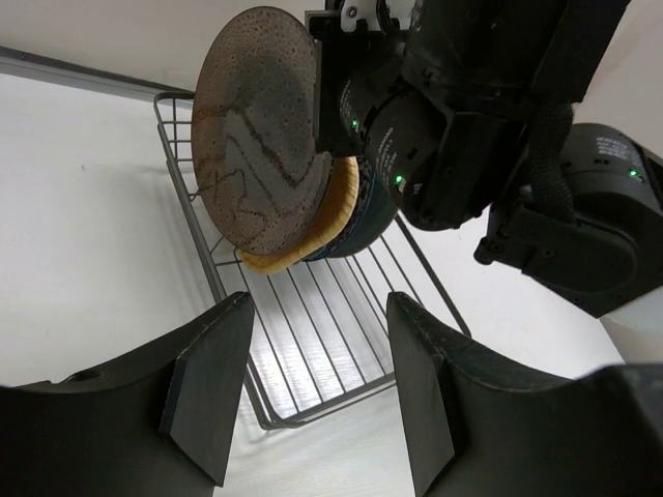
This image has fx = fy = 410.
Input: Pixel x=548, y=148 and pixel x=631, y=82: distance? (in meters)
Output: The distance from pixel x=548, y=148 to pixel x=631, y=82 is 0.847 m.
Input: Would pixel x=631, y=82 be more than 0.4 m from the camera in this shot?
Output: yep
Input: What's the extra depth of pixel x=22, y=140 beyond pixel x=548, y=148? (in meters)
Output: Compared with pixel x=548, y=148, pixel x=22, y=140 is farther from the lens by 0.326 m.
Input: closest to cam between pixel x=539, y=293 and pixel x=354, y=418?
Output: Between pixel x=539, y=293 and pixel x=354, y=418, the one closer to the camera is pixel x=354, y=418.
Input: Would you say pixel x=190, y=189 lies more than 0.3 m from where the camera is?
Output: yep
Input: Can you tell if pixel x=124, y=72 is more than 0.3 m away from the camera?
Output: yep
